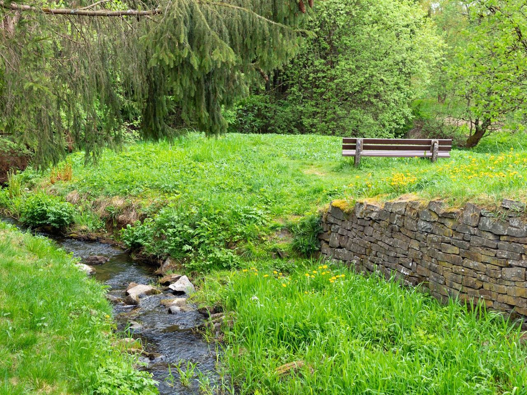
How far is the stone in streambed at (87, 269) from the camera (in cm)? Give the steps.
Edges: (77, 263), (94, 273)
True size: about 37.1 cm
Size in the image = sqrt((94 - 77)^2 + (273 - 263)^2) = 20 px
Focal length: about 460 px
Depth = focal length * true size / size in the image = 460 * 37.1 / 20 = 853.3 cm
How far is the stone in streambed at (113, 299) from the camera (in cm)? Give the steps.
Edges: (105, 296), (122, 300)
True size: about 29.8 cm
Size in the image = sqrt((122 - 105)^2 + (300 - 296)^2) = 17 px
Depth = focal length * true size / size in the image = 460 * 29.8 / 17 = 806.4 cm
